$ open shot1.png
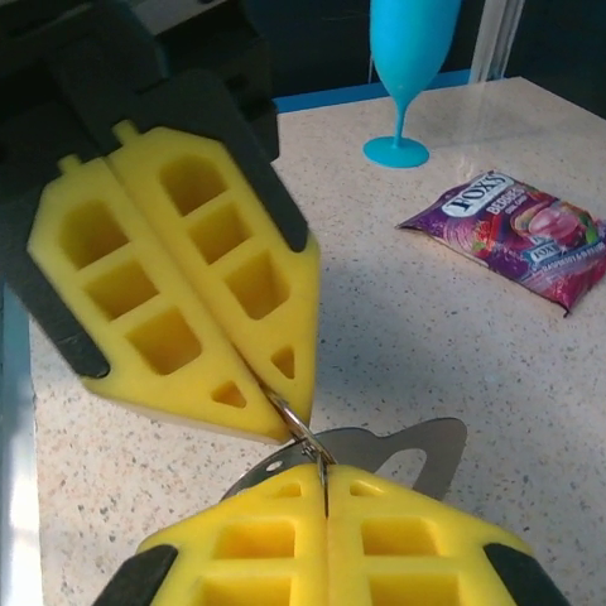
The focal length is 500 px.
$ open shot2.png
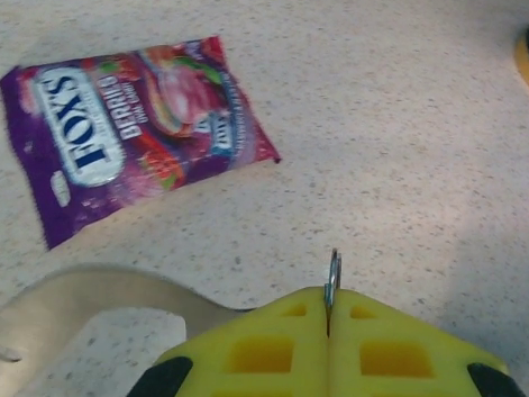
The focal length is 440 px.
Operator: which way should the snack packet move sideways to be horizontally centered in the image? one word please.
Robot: right
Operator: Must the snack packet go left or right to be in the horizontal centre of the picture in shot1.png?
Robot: left
